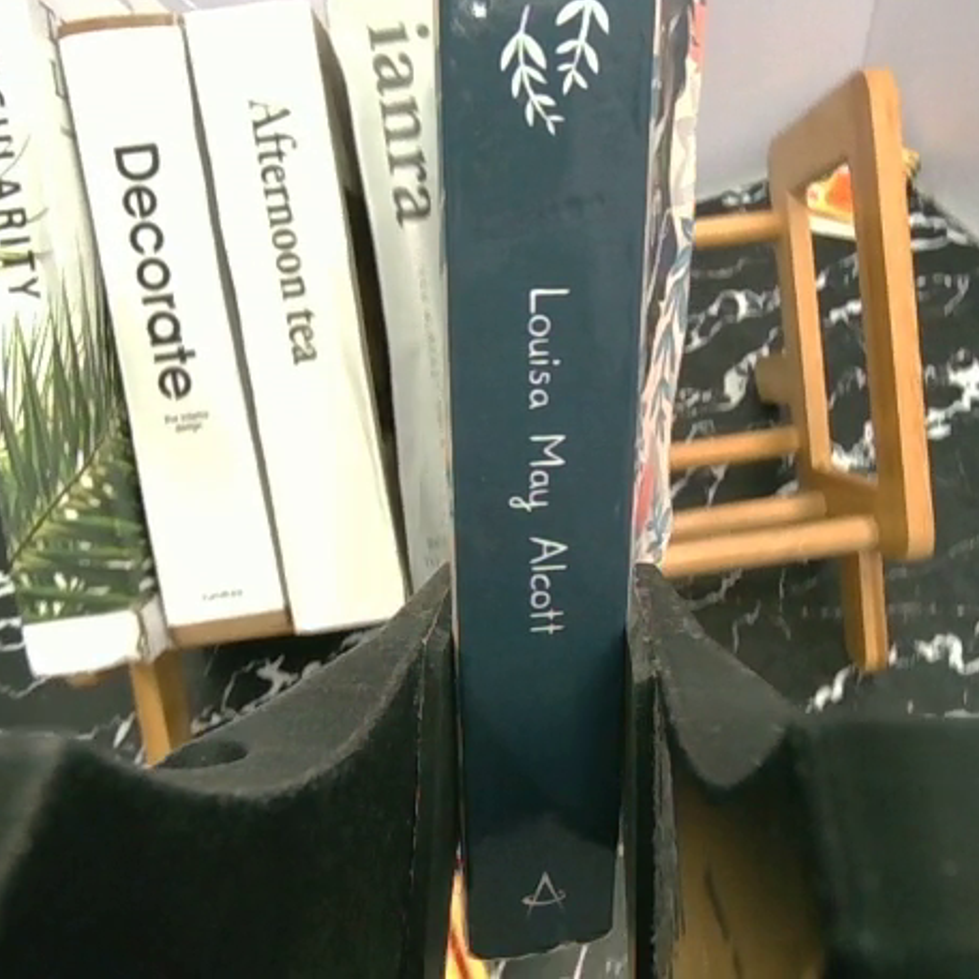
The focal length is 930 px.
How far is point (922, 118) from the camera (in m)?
0.720
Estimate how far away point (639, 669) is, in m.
0.102
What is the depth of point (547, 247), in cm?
9.6
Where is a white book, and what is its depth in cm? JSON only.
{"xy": [275, 138], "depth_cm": 31.9}
